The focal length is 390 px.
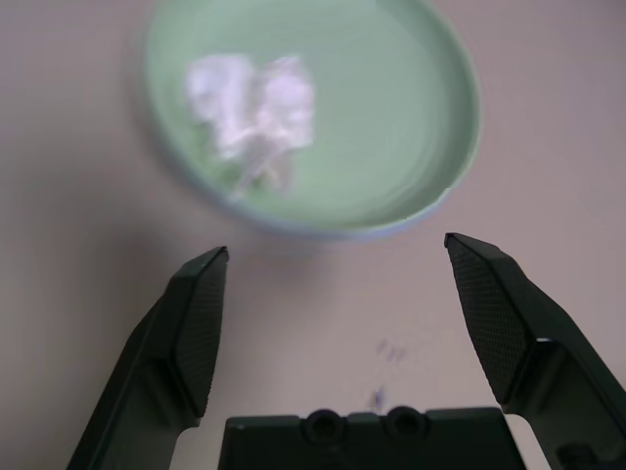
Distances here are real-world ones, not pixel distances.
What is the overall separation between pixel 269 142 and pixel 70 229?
0.340ft

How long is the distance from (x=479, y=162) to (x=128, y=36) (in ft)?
0.74

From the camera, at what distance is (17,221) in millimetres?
171

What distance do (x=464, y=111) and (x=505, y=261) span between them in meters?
0.16

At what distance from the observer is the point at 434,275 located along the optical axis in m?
0.21

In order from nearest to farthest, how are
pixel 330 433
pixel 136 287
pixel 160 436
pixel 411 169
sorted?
1. pixel 330 433
2. pixel 160 436
3. pixel 136 287
4. pixel 411 169

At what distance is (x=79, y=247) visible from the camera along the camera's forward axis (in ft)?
0.57

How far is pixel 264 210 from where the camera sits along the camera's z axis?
0.18 m

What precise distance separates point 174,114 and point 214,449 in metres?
0.15

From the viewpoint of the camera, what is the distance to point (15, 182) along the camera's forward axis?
0.580 feet

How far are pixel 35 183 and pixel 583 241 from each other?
1.037 ft

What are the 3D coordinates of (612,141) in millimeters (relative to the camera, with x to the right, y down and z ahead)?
(228, -70, 285)

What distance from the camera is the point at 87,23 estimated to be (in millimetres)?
213

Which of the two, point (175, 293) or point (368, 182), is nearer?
point (175, 293)

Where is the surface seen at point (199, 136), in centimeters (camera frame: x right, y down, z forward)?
(-5.4, -4.8, 18.9)

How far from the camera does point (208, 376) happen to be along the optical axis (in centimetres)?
9.9

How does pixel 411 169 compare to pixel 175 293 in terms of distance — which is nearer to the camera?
pixel 175 293

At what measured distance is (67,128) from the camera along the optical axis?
19.1 cm

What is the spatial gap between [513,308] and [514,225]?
17.3 centimetres

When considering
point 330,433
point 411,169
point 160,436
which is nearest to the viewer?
point 330,433

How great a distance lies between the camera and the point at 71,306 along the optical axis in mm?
165

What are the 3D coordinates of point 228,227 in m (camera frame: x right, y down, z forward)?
(-0.041, -0.003, 0.194)

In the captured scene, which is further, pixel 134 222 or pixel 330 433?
pixel 134 222
